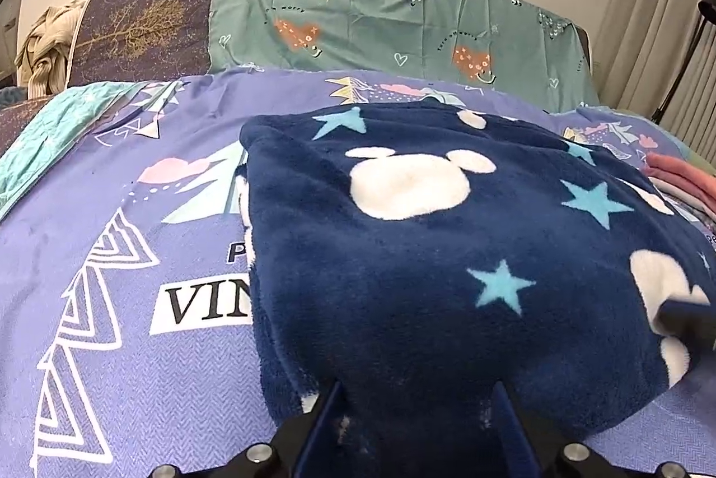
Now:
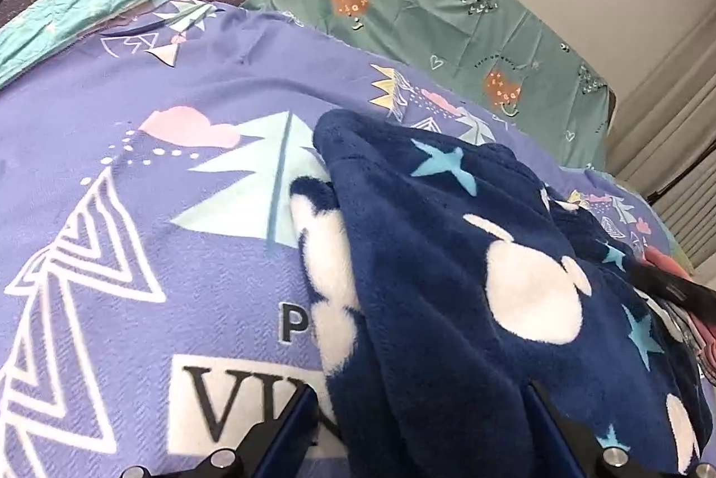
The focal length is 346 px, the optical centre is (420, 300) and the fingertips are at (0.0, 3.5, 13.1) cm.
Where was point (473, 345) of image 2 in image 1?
[322, 224]
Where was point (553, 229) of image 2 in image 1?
[464, 137]
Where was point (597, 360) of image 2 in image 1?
[492, 217]
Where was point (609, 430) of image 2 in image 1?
[500, 265]
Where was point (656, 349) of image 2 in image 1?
[619, 209]
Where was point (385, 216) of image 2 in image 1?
[263, 166]
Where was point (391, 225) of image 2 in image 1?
[265, 170]
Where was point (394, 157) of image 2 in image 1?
[300, 133]
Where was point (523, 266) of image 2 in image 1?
[394, 168]
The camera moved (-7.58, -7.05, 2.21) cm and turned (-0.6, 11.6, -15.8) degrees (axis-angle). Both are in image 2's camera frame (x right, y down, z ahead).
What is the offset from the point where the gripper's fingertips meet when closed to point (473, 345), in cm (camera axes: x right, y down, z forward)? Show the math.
Match in image 1: (322, 224)
Lens distortion: small
Corrected for the turn = (322, 224) rotated by (0.6, -11.6, 15.8) degrees = (269, 178)
Shift in x = 269 - 473 = -204 px
Pixels from centre = 269 - 420 = -151 px
Depth = (focal length · move right - pixels from centre · move ahead) / shift = (346 · (-7.58) - (-151) · 2.21) / (-204) = (-2622.68 - (-333.71)) / (-204) = -2288.97 / (-204) = 11.2 cm
Right of the camera = (x - centre x) · depth / focal length = (473 - 420) · 11.2 / 346 = 1.7 cm
Down from the camera = (y - centre y) · depth / focal length = (345 - 300) · 11.2 / 346 = 1.5 cm
From the fingertips = (right, down, depth) - fingertips = (1.7, 1.5, 11.2) - (0.0, 3.5, 13.1) = (1.7, -2.0, -1.9) cm
Between the fingers? no
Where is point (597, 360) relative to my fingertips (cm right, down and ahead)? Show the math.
Match in image 1: (492, 217)
Lens distortion: too large to triangulate
Depth by eye ≈ 15.6 cm
Right of the camera ≈ 8.9 cm
Down from the camera ≈ 3.0 cm
From the fingertips = (right, down, depth) - fingertips = (8.9, 3.0, 15.6) - (0.0, 3.5, 13.1) = (8.9, -0.5, 2.5) cm
Between the fingers? no
